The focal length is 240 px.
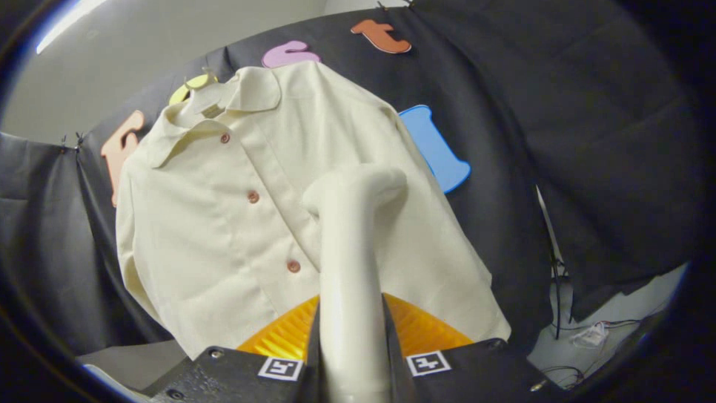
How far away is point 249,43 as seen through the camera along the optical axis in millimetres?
730

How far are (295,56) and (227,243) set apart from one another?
32.72 inches

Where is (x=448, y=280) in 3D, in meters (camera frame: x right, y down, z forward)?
(0.096, 0.096, 0.232)

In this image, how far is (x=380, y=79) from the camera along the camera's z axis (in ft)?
2.41

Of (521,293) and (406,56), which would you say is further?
(406,56)

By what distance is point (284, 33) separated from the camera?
75.9 centimetres

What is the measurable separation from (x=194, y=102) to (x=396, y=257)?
0.39m

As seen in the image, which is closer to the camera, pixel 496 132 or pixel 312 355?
pixel 312 355

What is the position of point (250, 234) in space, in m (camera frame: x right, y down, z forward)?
(-0.114, 0.041, 0.237)

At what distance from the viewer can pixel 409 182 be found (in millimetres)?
263

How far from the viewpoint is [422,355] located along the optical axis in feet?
0.22

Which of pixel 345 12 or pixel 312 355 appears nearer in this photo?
pixel 312 355

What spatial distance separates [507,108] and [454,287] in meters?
0.78

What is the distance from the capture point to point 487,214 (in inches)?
25.04

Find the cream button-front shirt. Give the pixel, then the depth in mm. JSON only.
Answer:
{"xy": [223, 214], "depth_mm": 241}

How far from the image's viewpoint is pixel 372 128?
288 mm

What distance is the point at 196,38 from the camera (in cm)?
124.1

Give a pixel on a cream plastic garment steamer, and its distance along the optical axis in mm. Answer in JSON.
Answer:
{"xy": [349, 251], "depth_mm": 132}

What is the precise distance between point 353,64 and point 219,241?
31.90 inches
